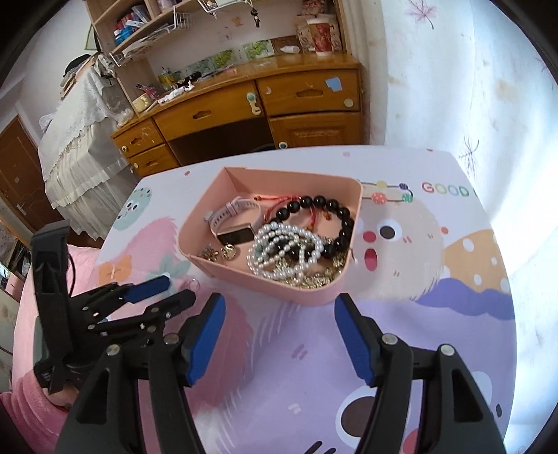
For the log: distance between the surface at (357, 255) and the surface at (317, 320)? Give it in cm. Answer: Approximately 7.8 cm
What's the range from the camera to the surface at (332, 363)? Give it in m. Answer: Approximately 0.157 m
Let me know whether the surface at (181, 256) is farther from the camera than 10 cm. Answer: Yes
